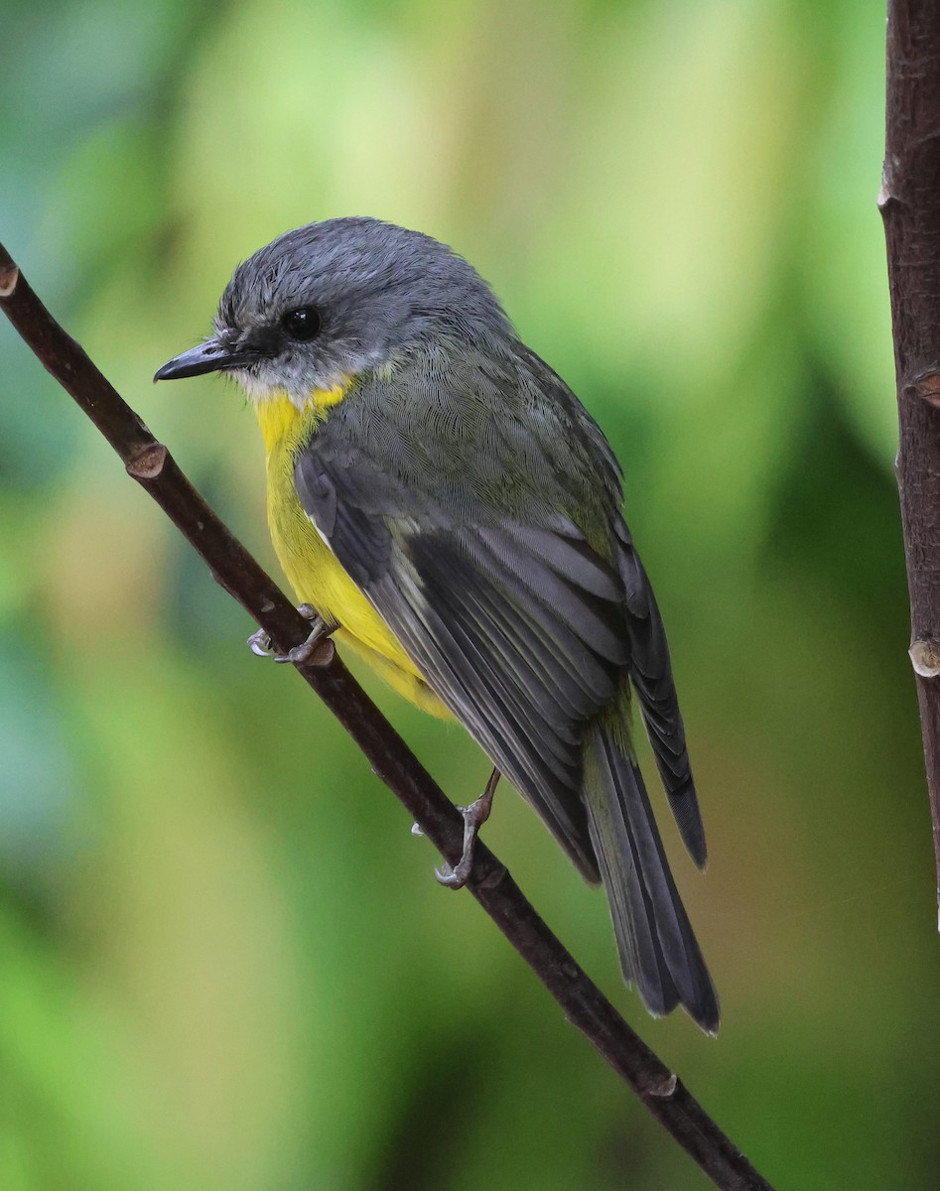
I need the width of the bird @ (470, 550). Approximately 0.057 m
